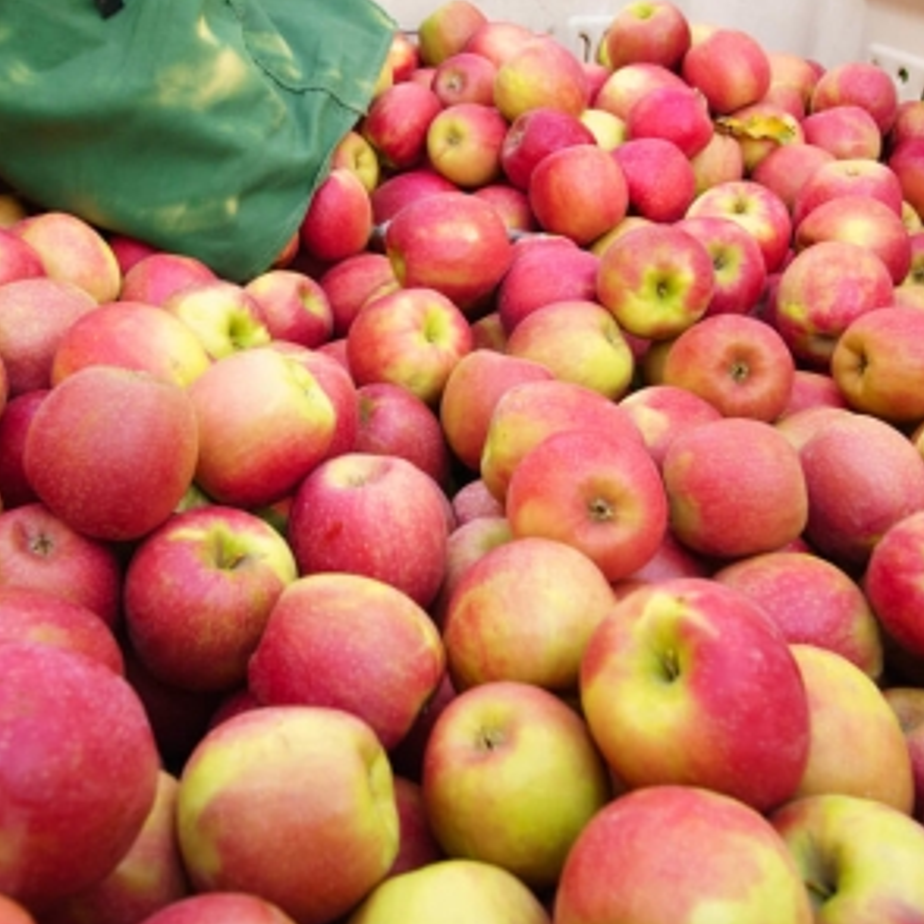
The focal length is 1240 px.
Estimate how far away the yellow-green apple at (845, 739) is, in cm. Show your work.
Endpoints: (792, 646), (909, 813)
Actual span ≈ 7.7 cm
Span in pixels = √((909 - 792)² + (813 - 646)²) = 204 px
Depth = focal length · actual span / span in pixels = 1240 · 7.7 / 204 = 46.8 cm
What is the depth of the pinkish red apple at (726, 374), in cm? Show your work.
Endpoints: (659, 367), (794, 367)
Actual span ≈ 7.6 cm
Span in pixels = 794 - 659 = 135 px
Depth = focal length · actual span / span in pixels = 1240 · 7.6 / 135 = 69.8 cm
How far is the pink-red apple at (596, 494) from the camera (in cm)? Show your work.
Endpoints: (504, 504), (668, 504)
Actual span ≈ 7.3 cm
Span in pixels = 668 - 504 = 164 px
Depth = focal length · actual span / span in pixels = 1240 · 7.3 / 164 = 55.2 cm
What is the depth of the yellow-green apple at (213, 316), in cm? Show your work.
Endpoints: (166, 305), (272, 340)
Actual span ≈ 6.6 cm
Span in pixels = √((272 - 166)² + (340 - 305)²) = 112 px
Depth = focal length · actual span / span in pixels = 1240 · 6.6 / 112 = 73.1 cm
